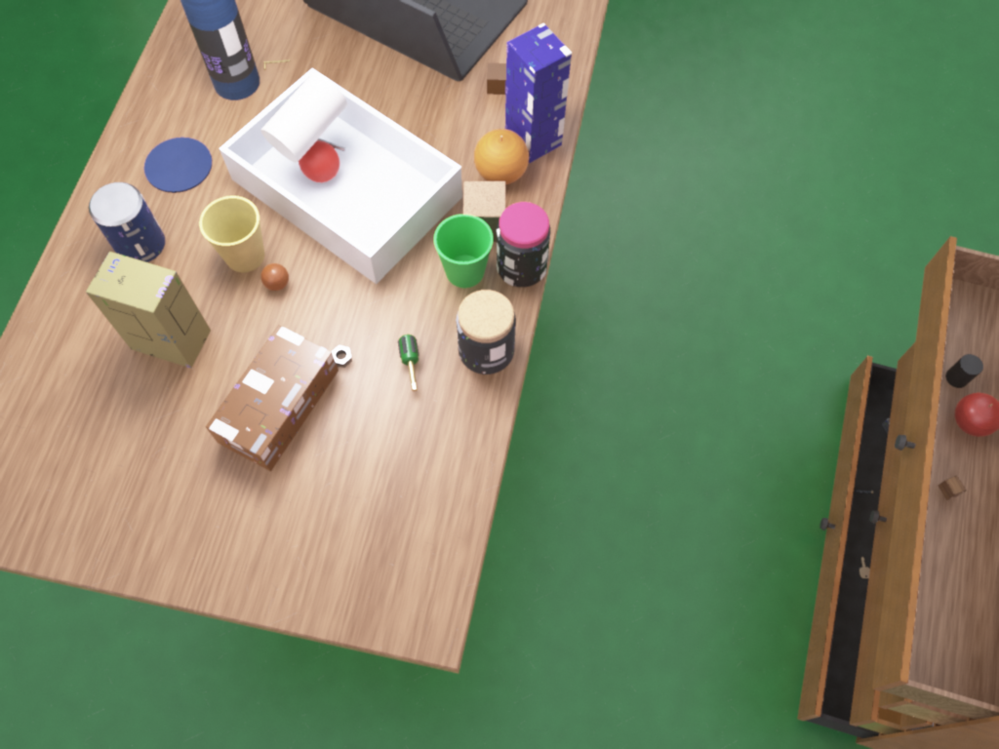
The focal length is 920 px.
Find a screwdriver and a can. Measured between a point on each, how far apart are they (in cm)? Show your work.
Screwdriver: pixel (409, 355), depth ~ 128.5 cm
Can: pixel (127, 221), depth ~ 127.8 cm
Difference in the image plane ~ 43.1 cm
Depth difference = 128.5 - 127.8 = 0.7 cm
Straight-line distance = sqrt(difference in the image plane**2 + depth difference**2) = sqrt(43.1**2 + 0.7**2) = 43.1 cm
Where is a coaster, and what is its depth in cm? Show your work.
Position in the image: (178, 165)
Edges: (144, 165), (212, 165)
Size in pixels = 212 - 144 = 68 px
Real size ~ 10.5 cm
Distance = focal length * real size / size in pixels = 920 * 10.5 / 68 = 142.1 cm
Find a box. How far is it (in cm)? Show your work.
Position in the image: (537, 89)
Edges: (505, 92), (567, 94)
Size in pixels = sqrt((567 - 505)**2 + (94 - 92)**2) = 62 px
Real size ~ 9.2 cm
Distance = focal length * real size / size in pixels = 920 * 9.2 / 62 = 136.5 cm
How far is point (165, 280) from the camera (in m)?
1.17
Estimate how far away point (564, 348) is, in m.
2.25
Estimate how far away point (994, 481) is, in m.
1.60
